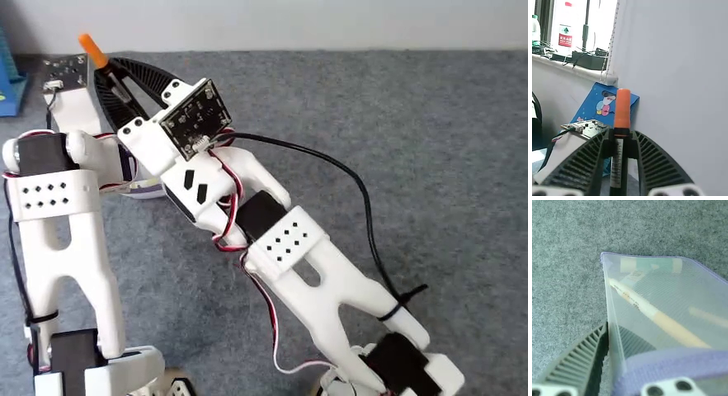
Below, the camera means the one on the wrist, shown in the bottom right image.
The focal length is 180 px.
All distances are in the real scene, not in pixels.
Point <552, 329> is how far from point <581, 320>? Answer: Just about 4.3 cm.
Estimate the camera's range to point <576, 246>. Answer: It's about 25.7 cm away.
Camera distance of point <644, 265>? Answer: I'd say 25.0 cm.
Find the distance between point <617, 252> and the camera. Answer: Roughly 26.3 cm from the viewpoint.
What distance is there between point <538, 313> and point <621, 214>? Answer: Roughly 18.2 cm in a straight line.
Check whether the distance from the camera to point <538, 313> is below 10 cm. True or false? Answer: False.
